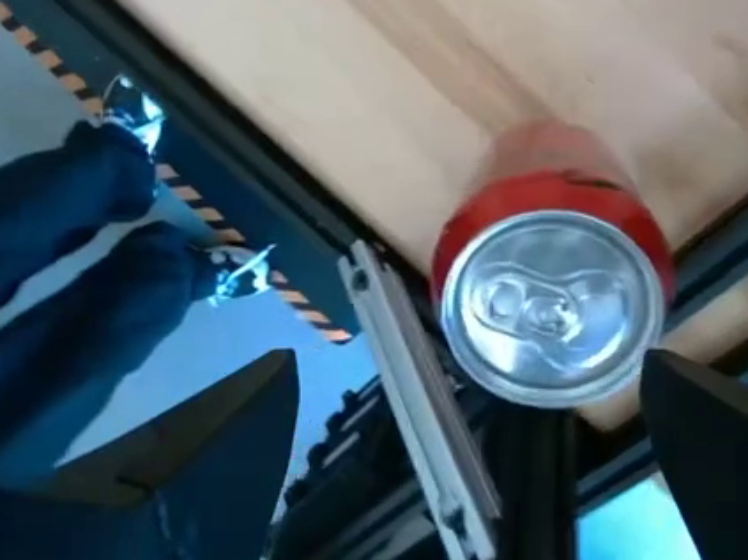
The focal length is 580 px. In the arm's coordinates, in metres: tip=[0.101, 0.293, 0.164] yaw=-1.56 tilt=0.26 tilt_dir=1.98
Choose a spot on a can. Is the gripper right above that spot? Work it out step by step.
Can: at (552, 257)
Where the gripper would land: (504, 288)
Error right in the image ~ 0.011 m
Error up in the image ~ 0.009 m
Image right, in the arm's axes = (cos(yaw), sin(yaw)) = (cos(-1.56), sin(-1.56)) = (0.011, -1.000)
Image up, in the arm's axes = (-sin(yaw), cos(yaw)) = (1.000, 0.011)
Move = error right * image right + error up * image up = 0.011 * (0.011, -1.000) + 0.009 * (1.000, 0.011) = (0.009, -0.011) m
New position = tip + move = (0.101, 0.293) + (0.009, -0.011) = (0.110, 0.282) m
Distance to move = sqrt(0.009**2 + (-0.011)**2) = 0.014 m
Lined up (within 0.02 m)? 0.014 < 0.02, so yes
